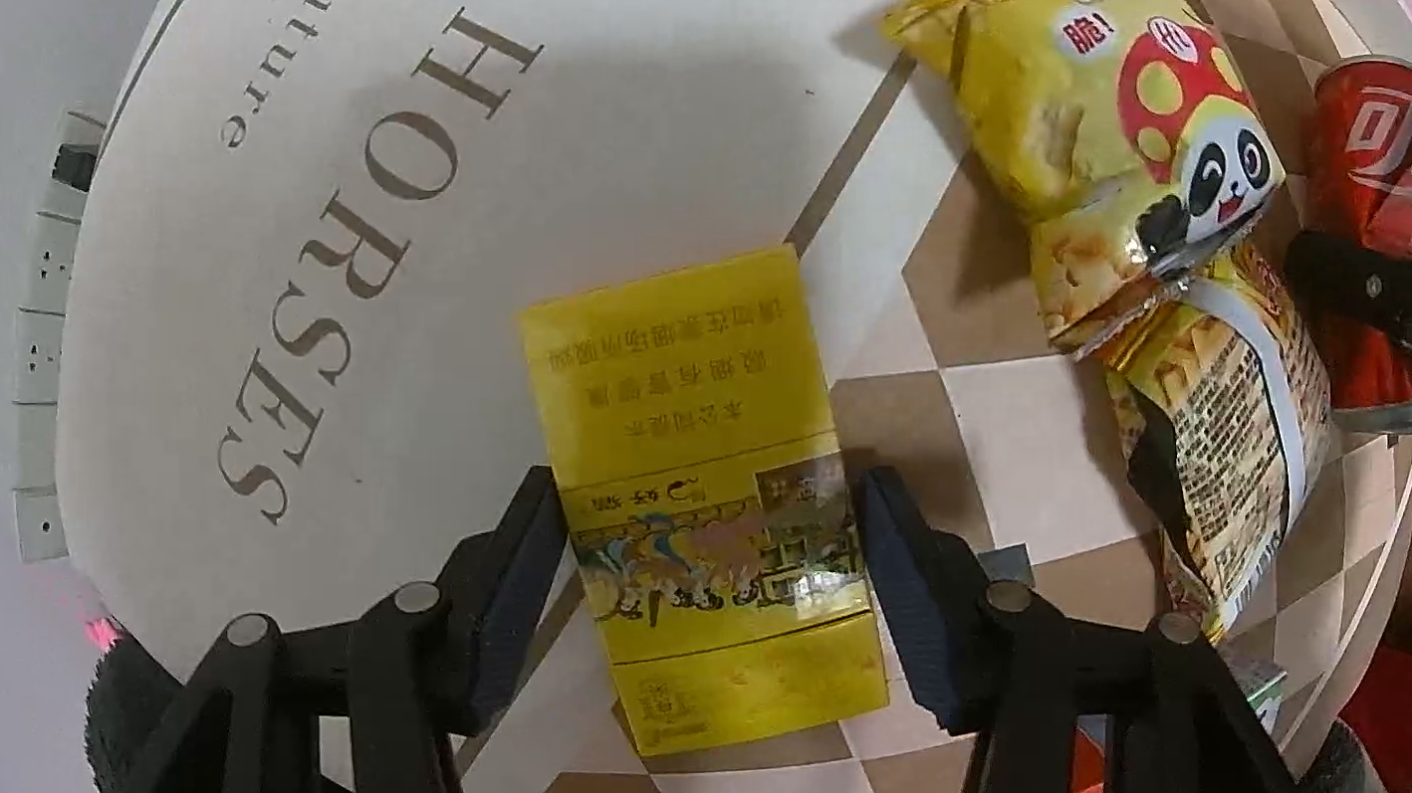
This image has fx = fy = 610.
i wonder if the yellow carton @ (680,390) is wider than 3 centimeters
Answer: Yes
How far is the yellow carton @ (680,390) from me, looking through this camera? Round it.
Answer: About 10 centimeters.
